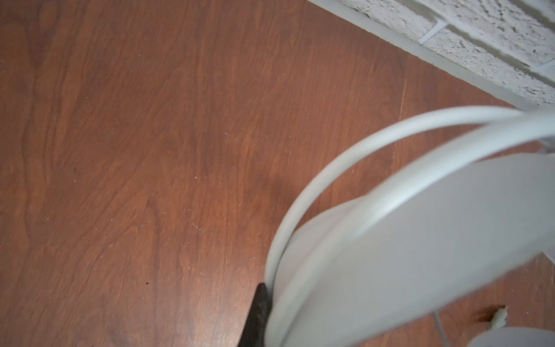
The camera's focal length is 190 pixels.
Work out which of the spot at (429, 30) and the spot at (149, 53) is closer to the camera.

The spot at (149, 53).

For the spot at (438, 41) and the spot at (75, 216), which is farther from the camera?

The spot at (438, 41).

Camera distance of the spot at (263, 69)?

21.2 centimetres.

